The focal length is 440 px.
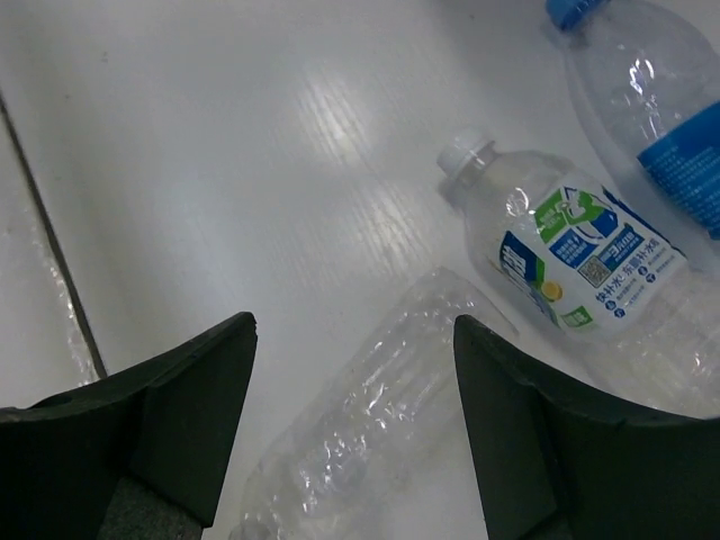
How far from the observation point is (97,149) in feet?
1.030

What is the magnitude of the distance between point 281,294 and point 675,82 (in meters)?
0.262

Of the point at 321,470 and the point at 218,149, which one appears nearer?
the point at 321,470

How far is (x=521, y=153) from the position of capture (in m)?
0.235

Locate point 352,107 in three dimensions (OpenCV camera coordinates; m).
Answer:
(-0.012, -0.108, 0.300)

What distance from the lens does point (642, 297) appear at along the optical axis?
20.4 centimetres

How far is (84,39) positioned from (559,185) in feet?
1.154

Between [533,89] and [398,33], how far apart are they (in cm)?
10.0

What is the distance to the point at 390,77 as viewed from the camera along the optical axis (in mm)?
300

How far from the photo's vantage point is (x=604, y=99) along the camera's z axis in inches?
10.58

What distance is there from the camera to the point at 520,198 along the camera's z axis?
0.221 meters

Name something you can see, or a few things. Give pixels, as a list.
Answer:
- crumpled clear bottle [371,417]
- blue-labelled clear bottle [664,113]

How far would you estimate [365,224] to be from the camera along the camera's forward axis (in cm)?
28.8

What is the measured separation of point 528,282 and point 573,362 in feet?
0.237

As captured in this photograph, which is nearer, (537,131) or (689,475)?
(689,475)

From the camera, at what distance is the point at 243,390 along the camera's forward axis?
13.8cm

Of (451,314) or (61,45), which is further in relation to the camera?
(61,45)

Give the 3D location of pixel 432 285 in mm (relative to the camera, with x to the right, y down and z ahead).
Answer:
(39, 12, 279)
